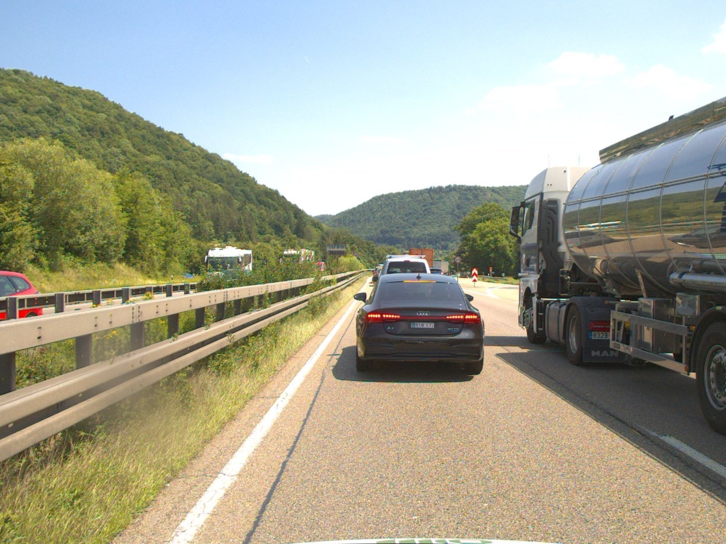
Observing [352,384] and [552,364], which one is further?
[552,364]

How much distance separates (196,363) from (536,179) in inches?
352

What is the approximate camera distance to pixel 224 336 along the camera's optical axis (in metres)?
10.2

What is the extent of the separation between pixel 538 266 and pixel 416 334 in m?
6.06

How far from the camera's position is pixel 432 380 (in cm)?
1009

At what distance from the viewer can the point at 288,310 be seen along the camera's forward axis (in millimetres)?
16712

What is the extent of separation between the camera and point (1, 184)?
50208 mm

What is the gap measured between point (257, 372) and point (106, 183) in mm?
70300

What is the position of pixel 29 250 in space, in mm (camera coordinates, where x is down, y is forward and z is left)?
(-1400, 52204, 23234)

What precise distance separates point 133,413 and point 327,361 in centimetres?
597

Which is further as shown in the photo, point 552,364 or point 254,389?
point 552,364

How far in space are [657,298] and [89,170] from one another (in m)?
66.7

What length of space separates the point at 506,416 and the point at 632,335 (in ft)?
10.4

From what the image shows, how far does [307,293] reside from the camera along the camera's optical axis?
22597mm

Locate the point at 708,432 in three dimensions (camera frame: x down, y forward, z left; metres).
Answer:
(1.48, 6.92, -3.32)

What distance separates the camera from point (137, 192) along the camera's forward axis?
7837cm

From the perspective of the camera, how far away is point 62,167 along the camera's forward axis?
5772cm

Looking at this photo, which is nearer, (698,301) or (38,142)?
(698,301)

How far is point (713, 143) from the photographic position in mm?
7765

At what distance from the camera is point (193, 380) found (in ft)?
27.7

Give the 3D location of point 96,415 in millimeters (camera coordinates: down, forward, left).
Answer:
(990, 5400, 1926)

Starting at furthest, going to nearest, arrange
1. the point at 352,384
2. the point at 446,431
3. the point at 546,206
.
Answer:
1. the point at 546,206
2. the point at 352,384
3. the point at 446,431

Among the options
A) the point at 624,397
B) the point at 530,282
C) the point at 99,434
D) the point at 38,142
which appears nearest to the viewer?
the point at 99,434
